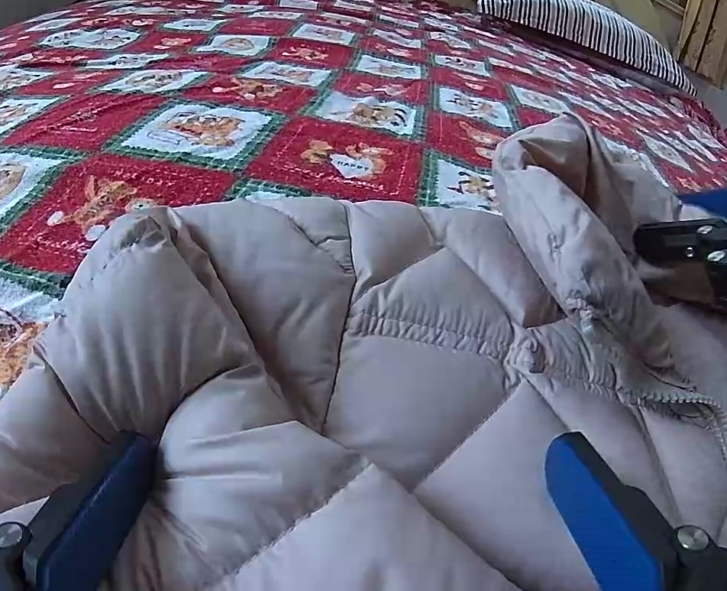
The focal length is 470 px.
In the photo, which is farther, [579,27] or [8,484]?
[579,27]

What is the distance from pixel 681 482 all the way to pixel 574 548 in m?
0.05

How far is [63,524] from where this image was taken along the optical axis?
0.06 metres

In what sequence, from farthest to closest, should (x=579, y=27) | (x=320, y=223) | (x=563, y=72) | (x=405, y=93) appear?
(x=579, y=27) > (x=563, y=72) > (x=405, y=93) > (x=320, y=223)

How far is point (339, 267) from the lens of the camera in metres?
0.16

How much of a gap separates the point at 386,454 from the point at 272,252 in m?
0.07

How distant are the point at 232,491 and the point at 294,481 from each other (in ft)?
0.04

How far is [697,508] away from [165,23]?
70.3 centimetres

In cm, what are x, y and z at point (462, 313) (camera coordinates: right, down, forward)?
(3.2, 0.6, 15.2)

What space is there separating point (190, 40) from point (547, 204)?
48.0 cm

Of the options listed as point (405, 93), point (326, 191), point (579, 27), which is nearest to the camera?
point (326, 191)

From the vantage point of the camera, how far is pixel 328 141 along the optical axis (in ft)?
0.94

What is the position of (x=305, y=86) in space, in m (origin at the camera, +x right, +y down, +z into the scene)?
(-0.048, -0.175, 0.367)

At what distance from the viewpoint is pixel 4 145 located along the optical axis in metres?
0.23

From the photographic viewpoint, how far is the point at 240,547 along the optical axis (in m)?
0.08

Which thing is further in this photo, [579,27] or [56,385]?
[579,27]

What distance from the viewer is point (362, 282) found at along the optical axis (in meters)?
0.15

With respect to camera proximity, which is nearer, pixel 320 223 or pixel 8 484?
pixel 8 484

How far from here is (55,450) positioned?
0.09m

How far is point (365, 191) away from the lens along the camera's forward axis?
248mm

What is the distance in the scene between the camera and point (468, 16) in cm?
103.5

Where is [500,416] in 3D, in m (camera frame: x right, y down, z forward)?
(0.039, 0.034, 0.127)

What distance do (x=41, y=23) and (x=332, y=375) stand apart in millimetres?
780
